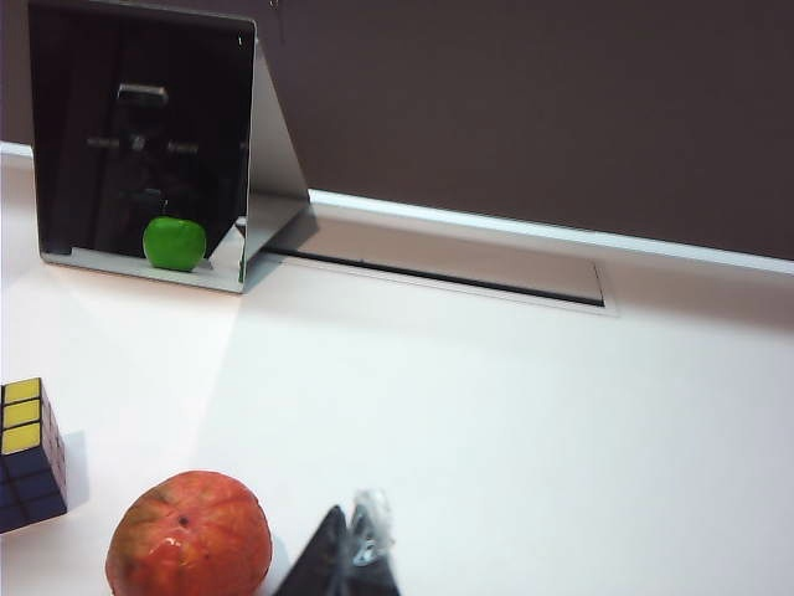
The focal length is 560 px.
1. Can you tell how far the green apple at x=175, y=242 is from the camera?
A: 84.3 centimetres B: 50.8 centimetres C: 30.6 centimetres
B
2. Jaw opening for the green apple at x=175, y=242?
A: 5.6 centimetres B: 8.5 centimetres
A
3. Estimate the distance that separates the green apple at x=175, y=242 and the cube at x=31, y=446.
A: 25.0 centimetres B: 50.4 centimetres
A
4. depth of the cube at x=31, y=446
A: 88.4 centimetres B: 29.1 centimetres C: 61.1 centimetres D: 42.2 centimetres
B
